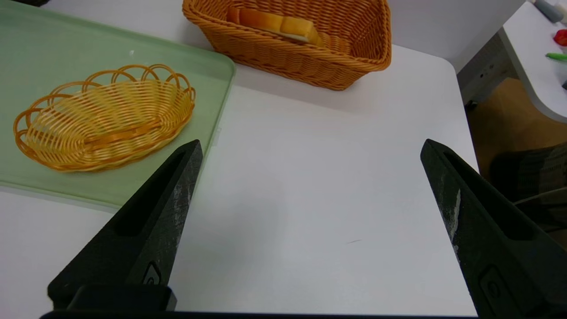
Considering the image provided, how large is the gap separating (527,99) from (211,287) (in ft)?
7.572

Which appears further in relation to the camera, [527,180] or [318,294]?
[527,180]

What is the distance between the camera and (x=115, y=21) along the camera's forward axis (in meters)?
0.455

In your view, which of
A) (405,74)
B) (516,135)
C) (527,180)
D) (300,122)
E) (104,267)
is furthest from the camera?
(516,135)

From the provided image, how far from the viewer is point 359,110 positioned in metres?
0.462

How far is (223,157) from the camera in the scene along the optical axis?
37.2cm

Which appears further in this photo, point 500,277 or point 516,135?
point 516,135

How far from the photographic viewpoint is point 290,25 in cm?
35.9

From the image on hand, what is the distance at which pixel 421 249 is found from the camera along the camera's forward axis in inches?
14.21

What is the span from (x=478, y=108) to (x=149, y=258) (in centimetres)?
204.3

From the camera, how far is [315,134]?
0.420 meters

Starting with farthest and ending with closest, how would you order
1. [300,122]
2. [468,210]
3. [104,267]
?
[300,122] > [468,210] > [104,267]

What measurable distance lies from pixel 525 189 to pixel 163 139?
4.695 ft

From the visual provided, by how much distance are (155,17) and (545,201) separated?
143.3 cm

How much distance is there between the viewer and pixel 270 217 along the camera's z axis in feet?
1.132

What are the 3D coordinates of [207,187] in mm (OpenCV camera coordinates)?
(-95, 32, 349)

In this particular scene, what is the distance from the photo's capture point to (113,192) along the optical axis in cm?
32.2

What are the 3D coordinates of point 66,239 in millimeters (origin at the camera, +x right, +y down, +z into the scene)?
(-225, 80, 292)

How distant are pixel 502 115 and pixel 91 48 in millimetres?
2046

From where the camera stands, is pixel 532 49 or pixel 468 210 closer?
pixel 468 210

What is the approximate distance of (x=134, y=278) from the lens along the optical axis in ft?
0.209

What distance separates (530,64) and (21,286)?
0.931 metres

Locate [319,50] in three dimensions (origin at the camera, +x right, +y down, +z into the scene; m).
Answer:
(0.044, -0.146, 0.378)
